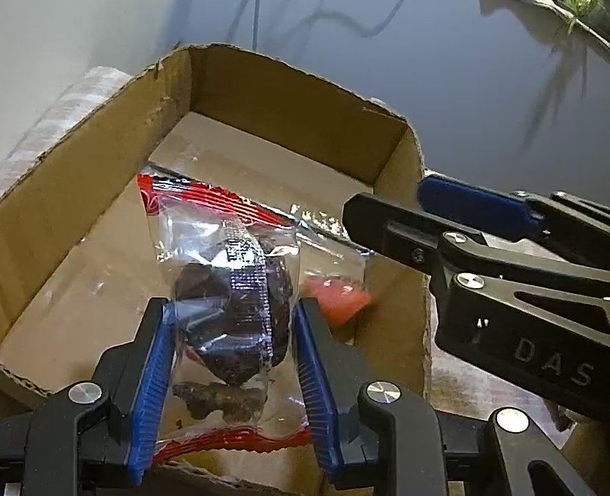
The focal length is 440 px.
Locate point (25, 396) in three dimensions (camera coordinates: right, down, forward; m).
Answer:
(-0.085, 0.050, 0.112)

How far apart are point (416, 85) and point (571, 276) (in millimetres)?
731

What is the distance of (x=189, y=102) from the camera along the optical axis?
1.004 ft

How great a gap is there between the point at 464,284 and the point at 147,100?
0.719 ft

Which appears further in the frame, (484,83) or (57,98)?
(484,83)

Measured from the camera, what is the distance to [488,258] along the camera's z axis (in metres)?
0.11

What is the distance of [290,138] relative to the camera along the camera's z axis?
0.32 metres

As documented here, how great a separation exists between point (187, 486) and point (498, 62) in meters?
0.81

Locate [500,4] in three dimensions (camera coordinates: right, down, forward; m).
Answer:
(0.362, -0.406, 0.626)

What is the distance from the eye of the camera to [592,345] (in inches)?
3.08

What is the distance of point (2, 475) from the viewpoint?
0.06 metres

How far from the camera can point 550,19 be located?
2.072 ft

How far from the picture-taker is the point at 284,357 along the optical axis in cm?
11.9

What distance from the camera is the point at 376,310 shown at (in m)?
0.23

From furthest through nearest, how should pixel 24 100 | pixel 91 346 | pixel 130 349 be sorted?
pixel 24 100 → pixel 91 346 → pixel 130 349

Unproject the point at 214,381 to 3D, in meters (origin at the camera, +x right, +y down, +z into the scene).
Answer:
(-0.023, 0.036, 0.111)

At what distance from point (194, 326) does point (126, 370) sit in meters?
0.03

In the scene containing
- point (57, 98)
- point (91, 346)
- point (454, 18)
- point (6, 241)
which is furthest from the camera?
point (454, 18)

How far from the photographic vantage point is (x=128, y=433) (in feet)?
0.23

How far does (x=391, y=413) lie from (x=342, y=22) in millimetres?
722

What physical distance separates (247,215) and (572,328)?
96 mm

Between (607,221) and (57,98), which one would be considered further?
(57,98)
